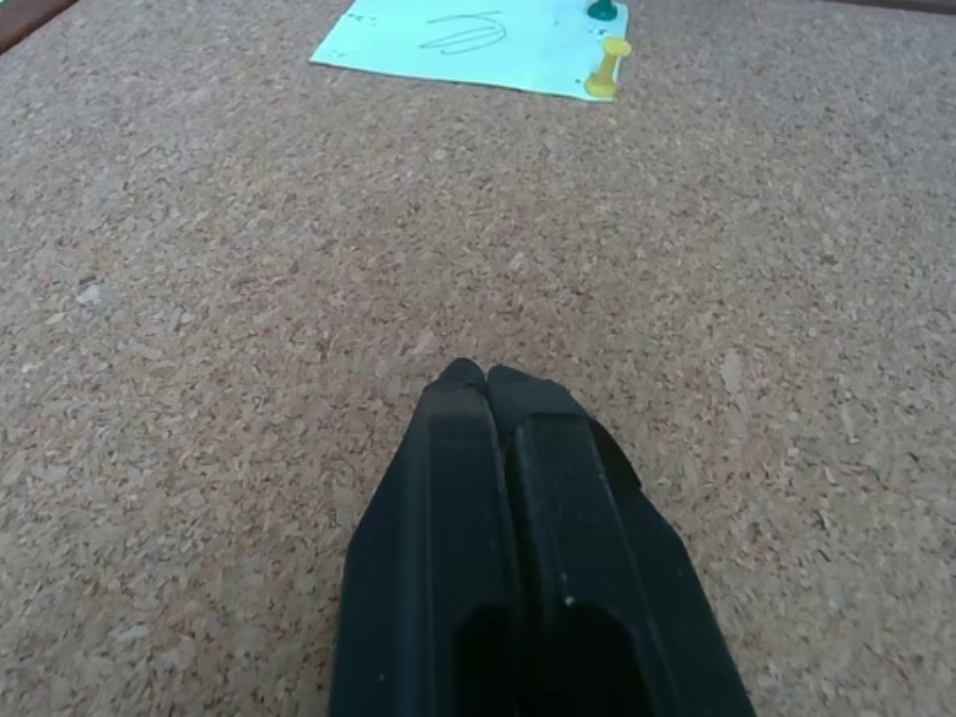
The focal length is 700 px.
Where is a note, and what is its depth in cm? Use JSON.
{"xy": [530, 43], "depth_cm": 18.2}
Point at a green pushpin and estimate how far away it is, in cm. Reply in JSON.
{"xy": [601, 9], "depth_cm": 18.9}
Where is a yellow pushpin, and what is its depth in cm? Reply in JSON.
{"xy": [601, 84], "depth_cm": 16.7}
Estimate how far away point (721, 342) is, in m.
0.116
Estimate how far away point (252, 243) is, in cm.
13.4
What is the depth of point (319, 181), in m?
0.146
